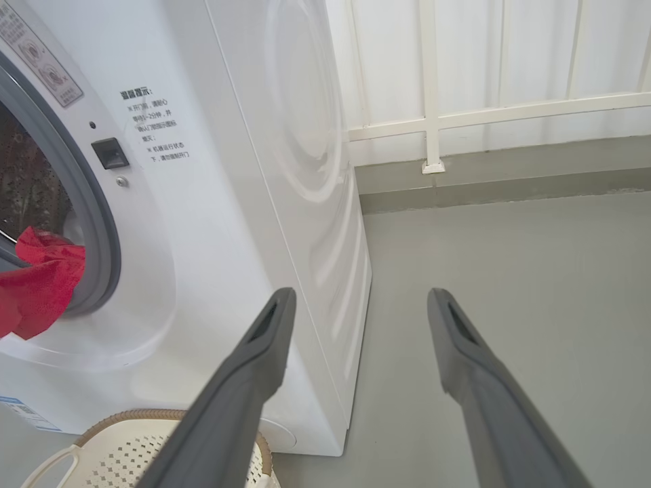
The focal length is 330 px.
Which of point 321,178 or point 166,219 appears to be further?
point 321,178

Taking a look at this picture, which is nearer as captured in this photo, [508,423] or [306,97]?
[508,423]

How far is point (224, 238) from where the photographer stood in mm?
271

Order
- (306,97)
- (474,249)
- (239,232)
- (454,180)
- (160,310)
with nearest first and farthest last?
(239,232) < (160,310) < (306,97) < (474,249) < (454,180)

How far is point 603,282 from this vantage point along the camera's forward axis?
25.64 inches

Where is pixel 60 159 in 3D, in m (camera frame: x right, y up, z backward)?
(-0.213, 0.067, -0.283)

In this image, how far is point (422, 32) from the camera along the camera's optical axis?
3.172ft

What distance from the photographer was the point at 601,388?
0.469 meters

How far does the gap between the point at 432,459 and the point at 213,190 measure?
1.528ft

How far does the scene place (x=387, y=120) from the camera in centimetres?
118.8

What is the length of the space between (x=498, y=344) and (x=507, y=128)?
900 mm

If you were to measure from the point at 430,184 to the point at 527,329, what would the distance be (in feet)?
1.951

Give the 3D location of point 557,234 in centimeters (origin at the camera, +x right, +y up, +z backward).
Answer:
(60.3, 2.6, -82.4)

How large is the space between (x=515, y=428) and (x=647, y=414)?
0.601 m

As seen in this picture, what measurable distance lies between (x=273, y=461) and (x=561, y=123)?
133.5 cm

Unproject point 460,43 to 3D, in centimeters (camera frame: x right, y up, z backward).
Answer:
(41.1, 61.5, -103.1)

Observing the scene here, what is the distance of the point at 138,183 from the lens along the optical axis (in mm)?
281

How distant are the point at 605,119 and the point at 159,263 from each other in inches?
55.69

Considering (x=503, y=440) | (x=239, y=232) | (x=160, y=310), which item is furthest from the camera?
(x=160, y=310)

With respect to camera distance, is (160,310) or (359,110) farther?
(359,110)

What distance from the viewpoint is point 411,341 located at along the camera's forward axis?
0.640m

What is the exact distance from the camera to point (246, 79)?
0.278m

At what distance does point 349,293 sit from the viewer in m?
0.580
